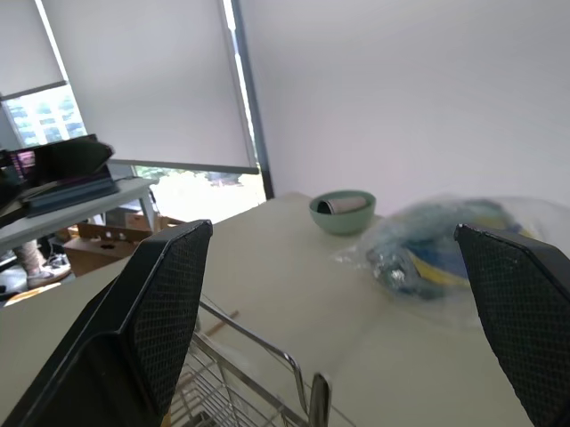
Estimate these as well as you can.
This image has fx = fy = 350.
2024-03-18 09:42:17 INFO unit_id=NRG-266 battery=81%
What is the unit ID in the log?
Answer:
NRG-266
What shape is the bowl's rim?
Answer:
The bowl's rim is round.
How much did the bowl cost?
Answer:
Can't tell from the photo.
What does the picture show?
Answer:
A gripper's two black fingers reach over a pale table holding a wire basket, a green bowl and a clear plastic bag with colourful contents, with window blinds and cardboard boxes behind.
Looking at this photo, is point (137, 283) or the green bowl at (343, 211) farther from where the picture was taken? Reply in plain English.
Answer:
Farther: the green bowl at (343, 211)
